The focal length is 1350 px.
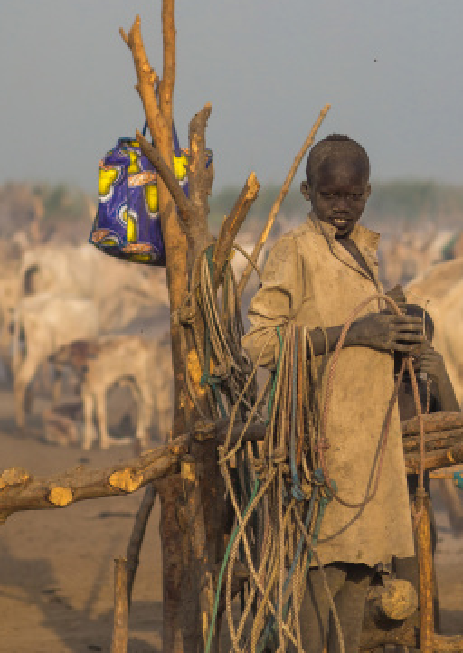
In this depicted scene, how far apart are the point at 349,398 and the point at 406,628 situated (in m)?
1.14

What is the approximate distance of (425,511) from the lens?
495cm

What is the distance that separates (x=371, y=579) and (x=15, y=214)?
3571cm

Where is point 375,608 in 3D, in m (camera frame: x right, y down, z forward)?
(0.49, 0.96, 4.66)

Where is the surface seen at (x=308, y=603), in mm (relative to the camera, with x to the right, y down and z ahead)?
(248, 887, 4384)

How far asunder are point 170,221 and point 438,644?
1.89 metres

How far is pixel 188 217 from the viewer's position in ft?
17.0

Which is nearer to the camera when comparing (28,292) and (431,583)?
(431,583)

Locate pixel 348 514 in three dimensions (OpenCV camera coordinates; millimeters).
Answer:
(368, 591, 4281)

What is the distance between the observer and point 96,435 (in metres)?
15.4

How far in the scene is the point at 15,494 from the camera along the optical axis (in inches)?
193

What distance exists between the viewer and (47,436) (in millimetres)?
15466

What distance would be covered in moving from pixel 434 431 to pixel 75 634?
10.6 feet

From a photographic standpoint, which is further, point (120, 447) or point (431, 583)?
point (120, 447)

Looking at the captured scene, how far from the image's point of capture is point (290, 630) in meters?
4.38

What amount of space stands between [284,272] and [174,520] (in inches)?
55.8

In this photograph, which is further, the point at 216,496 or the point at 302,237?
the point at 216,496

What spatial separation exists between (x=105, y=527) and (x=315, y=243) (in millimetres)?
6932

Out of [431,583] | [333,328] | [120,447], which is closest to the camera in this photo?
[333,328]

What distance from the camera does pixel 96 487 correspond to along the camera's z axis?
489 centimetres

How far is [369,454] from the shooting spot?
4.30 metres

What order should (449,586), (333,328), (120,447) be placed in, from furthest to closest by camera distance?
1. (120,447)
2. (449,586)
3. (333,328)

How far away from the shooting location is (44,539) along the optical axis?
1036 centimetres
